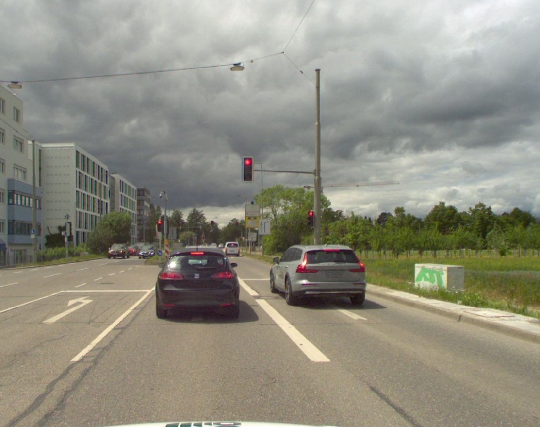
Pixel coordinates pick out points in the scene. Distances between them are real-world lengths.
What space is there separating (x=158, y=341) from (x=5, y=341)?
2.51 meters

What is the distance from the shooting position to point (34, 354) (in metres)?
6.01

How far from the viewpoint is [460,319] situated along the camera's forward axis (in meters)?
9.39

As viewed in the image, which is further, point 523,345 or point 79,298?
point 79,298

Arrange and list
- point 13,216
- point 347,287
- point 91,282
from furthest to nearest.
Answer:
point 13,216, point 91,282, point 347,287

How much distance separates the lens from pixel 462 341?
7422 millimetres

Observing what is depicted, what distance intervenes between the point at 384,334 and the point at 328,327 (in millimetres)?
1060

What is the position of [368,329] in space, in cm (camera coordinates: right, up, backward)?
(162, -199, -837)

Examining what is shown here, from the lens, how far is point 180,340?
23.6 ft

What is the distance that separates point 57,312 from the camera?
32.5ft

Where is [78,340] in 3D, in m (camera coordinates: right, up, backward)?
(-3.09, -2.00, -7.05)

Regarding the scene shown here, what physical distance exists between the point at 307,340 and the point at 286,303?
14.8 ft

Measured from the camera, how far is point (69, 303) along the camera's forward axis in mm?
11480

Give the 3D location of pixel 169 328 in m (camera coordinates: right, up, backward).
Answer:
(-1.90, -2.08, -8.37)

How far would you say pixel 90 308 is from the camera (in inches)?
415

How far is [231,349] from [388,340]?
2.47 m

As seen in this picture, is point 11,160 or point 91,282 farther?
point 11,160

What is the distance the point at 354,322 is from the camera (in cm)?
906

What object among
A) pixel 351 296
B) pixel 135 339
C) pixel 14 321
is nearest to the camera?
pixel 135 339

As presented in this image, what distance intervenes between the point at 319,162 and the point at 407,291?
13.7 metres

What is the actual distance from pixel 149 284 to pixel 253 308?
7.29m

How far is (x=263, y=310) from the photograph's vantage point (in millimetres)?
10880
